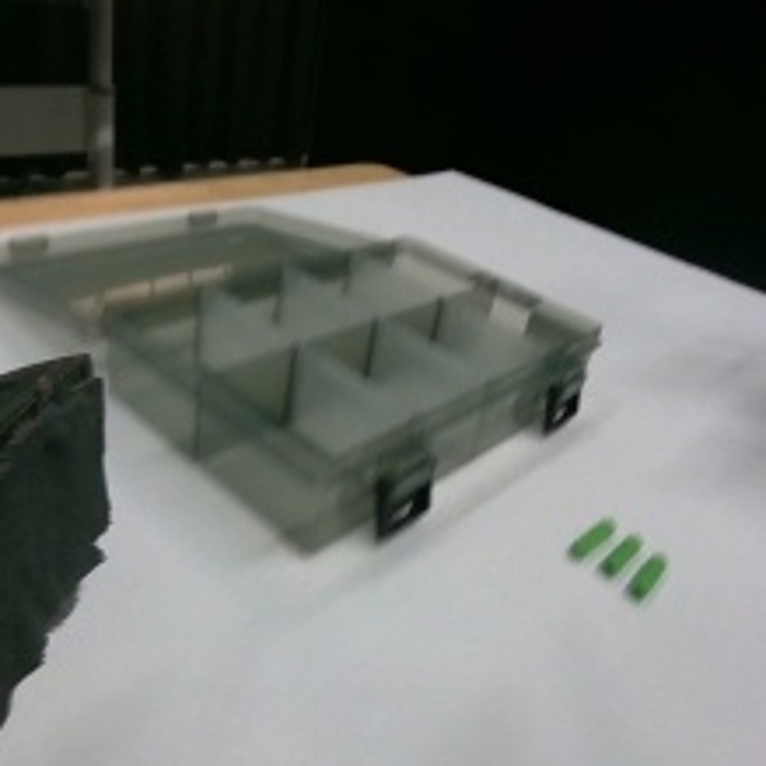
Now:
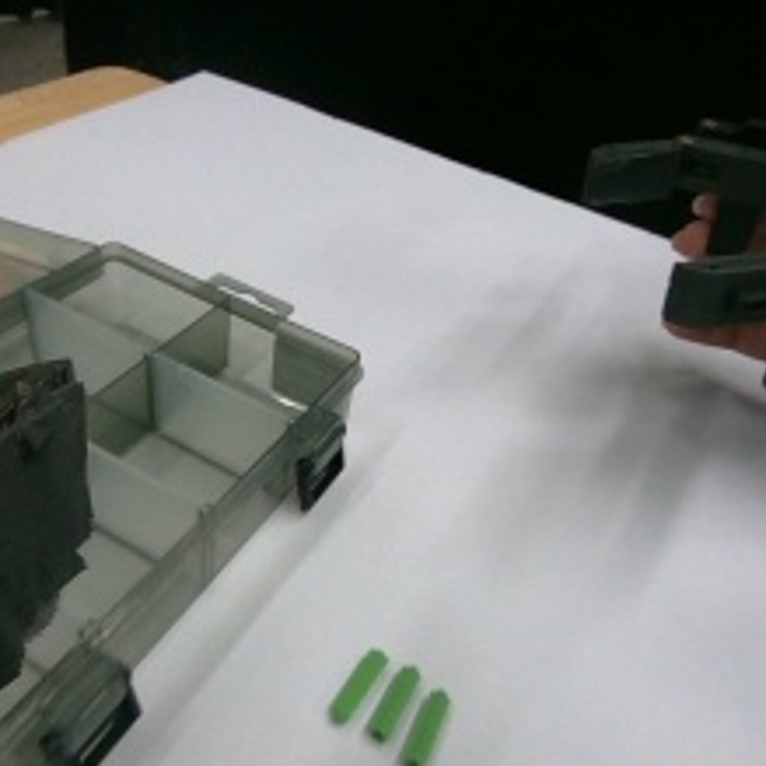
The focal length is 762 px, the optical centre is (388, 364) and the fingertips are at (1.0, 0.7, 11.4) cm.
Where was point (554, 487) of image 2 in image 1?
[757, 463]
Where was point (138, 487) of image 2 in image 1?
[438, 363]
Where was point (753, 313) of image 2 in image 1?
out of view
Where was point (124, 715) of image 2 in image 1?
[420, 502]
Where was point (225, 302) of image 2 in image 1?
[492, 283]
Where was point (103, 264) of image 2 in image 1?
[396, 253]
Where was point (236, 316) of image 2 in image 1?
[499, 294]
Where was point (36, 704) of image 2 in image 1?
[366, 452]
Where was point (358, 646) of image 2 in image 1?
[594, 515]
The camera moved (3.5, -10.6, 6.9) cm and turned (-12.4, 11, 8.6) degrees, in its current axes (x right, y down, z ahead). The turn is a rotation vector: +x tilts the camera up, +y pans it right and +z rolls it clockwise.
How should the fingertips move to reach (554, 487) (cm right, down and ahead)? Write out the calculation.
Match in image 1: (757, 463)
Lens distortion: small
Corrected for the turn = (757, 463) rotated by (12.4, -11, -8.6) degrees = (588, 254)
Shift in y = 254 − 487 = -233 px
Pixels from centre = 254 − 364 = -110 px
Depth = (focal length × move down − pixels from centre × move ahead) ÷ shift = (762 × (-10.6) − (-110) × 6.9) ÷ (-233) = (-8077.2 − (-759)) ÷ (-233) = -7318.2 ÷ (-233) = 31.4 cm
Right of the camera = (x − centre x) × depth ÷ focal length = (554 − 388) × 31.4 ÷ 762 = 6.8 cm
Down from the camera = (y − centre y) × depth ÷ focal length = (487 − 364) × 31.4 ÷ 762 = 5.1 cm
From the fingertips = (right, down, depth) − fingertips = (6.8, 5.1, 31.4) − (1.0, 0.7, 11.4) = (5.8, 4.4, 20.0) cm
Between the fingers? no
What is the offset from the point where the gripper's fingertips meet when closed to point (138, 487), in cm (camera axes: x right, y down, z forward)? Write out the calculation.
Match in image 1: (438, 363)
Lens distortion: small
Corrected for the turn = (438, 363) rotated by (12.4, -11, -8.6) degrees = (277, 198)
Shift in y = 198 − 487 = -289 px
Pixels from centre = 198 − 364 = -166 px
Depth = (focal length × move down − pixels from centre × move ahead) ÷ shift = (762 × (-10.6) − (-166) × 6.9) ÷ (-289) = (-8077.2 − (-1145.4)) ÷ (-289) = -6931.8 ÷ (-289) = 24.0 cm
Right of the camera = (x − centre x) × depth ÷ focal length = (138 − 388) × 24.0 ÷ 762 = -7.9 cm
Down from the camera = (y − centre y) × depth ÷ focal length = (487 − 364) × 24.0 ÷ 762 = 3.9 cm
From the fingertips = (right, down, depth) − fingertips = (-7.9, 3.9, 24.0) − (1.0, 0.7, 11.4) = (-8.9, 3.2, 12.6) cm
Between the fingers? no
